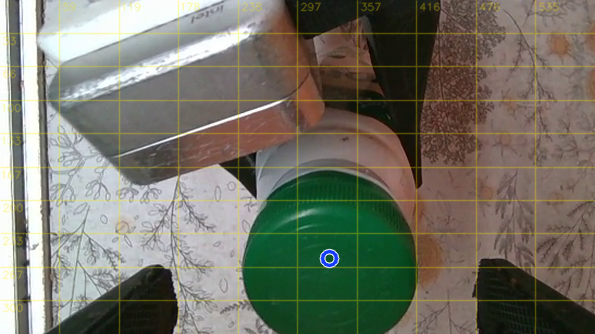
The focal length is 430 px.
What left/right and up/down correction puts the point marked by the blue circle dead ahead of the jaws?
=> 0.0 in right / 0.4 in up
